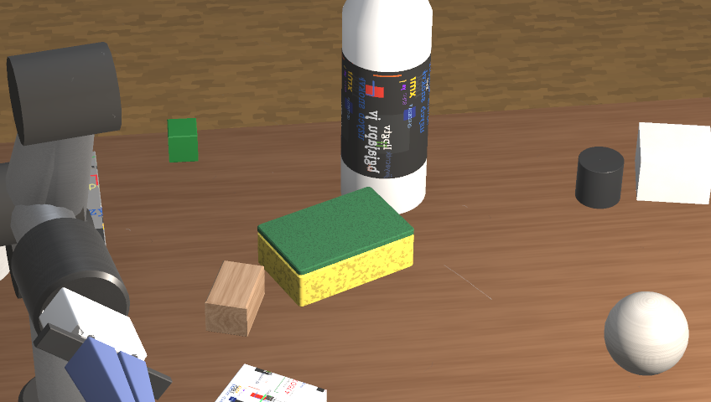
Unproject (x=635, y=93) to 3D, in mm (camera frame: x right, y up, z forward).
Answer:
(442, 170, 3271)

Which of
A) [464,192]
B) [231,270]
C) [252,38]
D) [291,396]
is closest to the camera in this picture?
[291,396]

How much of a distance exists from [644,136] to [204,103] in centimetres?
146.8

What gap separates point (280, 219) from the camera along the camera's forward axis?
1.751 metres

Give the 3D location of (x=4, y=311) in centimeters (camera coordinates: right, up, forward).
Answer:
(-28.9, -9.2, 171.2)

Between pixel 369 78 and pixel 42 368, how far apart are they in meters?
0.390

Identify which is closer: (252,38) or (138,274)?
(138,274)

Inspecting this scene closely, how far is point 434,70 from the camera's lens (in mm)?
3317

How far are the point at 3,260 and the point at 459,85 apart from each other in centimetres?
162.6

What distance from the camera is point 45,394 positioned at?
1.556 metres

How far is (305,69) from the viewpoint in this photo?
130.58 inches

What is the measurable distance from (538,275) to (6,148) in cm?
50.8

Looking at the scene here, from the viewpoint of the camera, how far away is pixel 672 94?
3270 mm

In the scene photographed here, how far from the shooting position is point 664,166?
182.4 centimetres

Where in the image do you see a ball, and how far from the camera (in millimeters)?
[646,333], 1615 millimeters

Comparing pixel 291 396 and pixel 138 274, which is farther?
pixel 138 274

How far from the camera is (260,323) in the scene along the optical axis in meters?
1.704

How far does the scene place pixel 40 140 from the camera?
1.269 m
